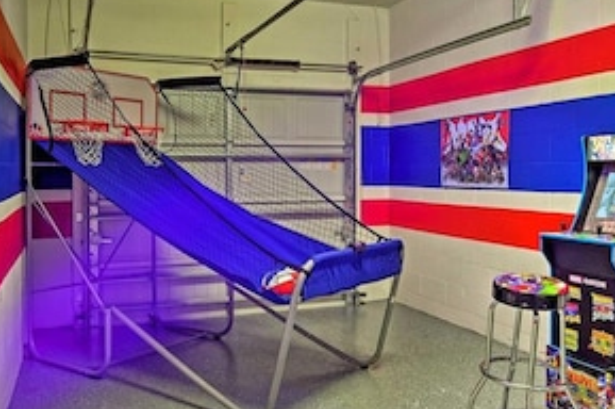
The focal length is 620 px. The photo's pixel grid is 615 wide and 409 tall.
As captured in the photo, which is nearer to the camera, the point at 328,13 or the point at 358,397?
the point at 358,397

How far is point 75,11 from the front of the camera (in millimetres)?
5591

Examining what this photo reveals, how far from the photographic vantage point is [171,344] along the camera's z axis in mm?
5065

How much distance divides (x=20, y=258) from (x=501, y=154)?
3839 millimetres

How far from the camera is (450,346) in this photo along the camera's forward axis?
5074 mm

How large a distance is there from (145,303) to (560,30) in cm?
422

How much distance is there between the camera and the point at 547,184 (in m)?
4.70

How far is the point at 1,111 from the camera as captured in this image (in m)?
3.23

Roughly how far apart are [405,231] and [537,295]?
11.3 ft

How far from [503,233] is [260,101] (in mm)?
2725

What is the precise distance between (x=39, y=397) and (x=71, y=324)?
6.06 ft

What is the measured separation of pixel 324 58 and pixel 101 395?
13.2 ft

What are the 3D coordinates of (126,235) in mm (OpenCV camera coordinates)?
(-1609, 269, 5494)

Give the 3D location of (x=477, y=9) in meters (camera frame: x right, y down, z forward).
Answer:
(1.47, -1.69, 5.37)

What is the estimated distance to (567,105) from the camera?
4492mm

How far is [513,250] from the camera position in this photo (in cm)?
501

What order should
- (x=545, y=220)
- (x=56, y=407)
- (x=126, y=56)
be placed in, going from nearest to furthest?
(x=56, y=407) < (x=545, y=220) < (x=126, y=56)

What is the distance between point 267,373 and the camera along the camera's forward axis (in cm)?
440

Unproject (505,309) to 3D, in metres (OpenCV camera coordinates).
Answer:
(1.58, 0.84, 5.07)

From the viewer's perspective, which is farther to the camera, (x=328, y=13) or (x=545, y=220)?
(x=328, y=13)

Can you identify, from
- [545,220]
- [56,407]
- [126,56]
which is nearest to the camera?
[56,407]

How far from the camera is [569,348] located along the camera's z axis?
361 cm

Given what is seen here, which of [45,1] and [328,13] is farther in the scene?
[328,13]
